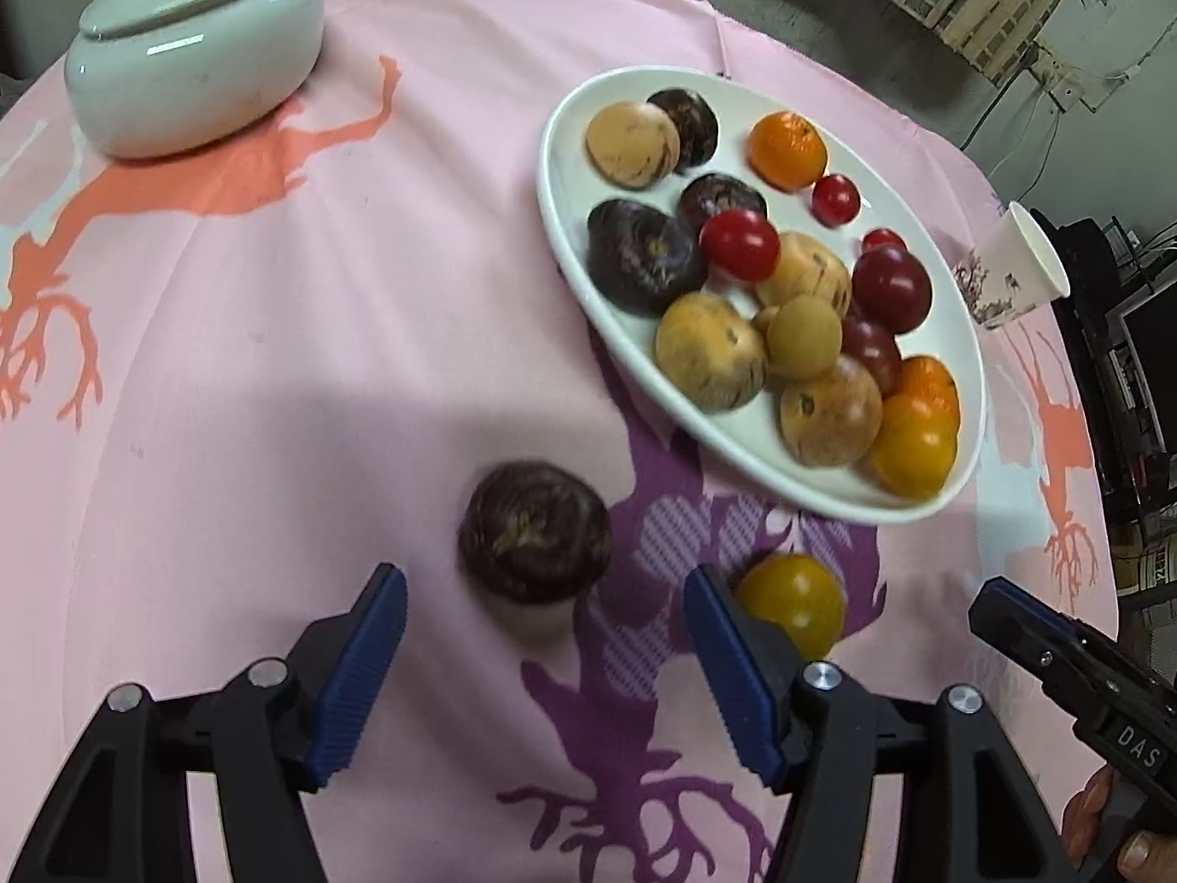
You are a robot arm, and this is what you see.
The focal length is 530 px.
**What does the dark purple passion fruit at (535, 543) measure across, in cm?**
4.2 cm

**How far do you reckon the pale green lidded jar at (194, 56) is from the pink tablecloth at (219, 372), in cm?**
13.9 cm

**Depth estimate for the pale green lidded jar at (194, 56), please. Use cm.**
13.5 cm

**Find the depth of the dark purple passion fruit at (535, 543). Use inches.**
5.5 in

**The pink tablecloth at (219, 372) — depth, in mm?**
149 mm

